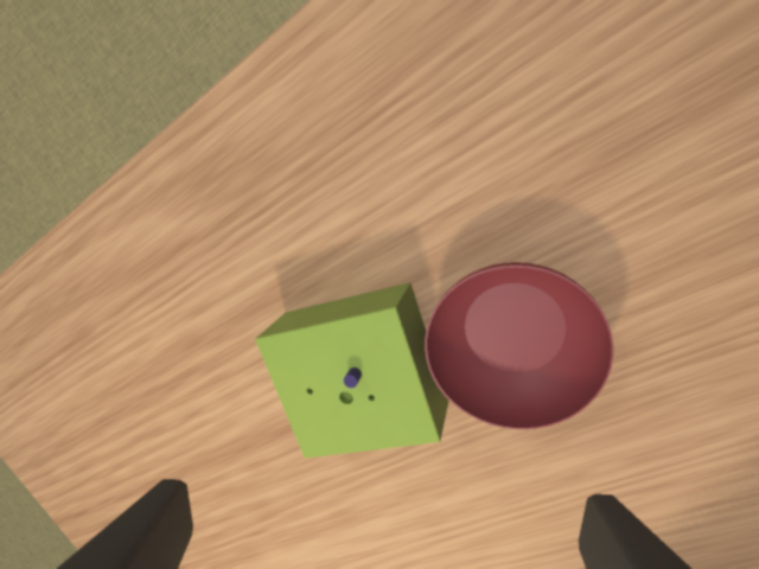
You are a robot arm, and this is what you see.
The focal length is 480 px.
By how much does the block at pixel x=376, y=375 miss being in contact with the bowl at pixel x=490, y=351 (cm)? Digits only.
0.4
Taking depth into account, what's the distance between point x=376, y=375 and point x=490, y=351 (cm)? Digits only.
7.1
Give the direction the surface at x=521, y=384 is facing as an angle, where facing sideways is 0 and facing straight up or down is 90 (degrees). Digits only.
51
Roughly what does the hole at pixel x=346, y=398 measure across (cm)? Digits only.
0.8
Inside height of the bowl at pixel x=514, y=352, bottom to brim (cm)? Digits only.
2.9
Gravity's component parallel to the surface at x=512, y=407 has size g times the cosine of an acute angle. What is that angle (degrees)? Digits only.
28
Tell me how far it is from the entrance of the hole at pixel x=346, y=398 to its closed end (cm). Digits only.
0.5
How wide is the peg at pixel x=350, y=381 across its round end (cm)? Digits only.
0.8
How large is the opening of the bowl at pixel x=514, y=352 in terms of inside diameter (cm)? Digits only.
9.1
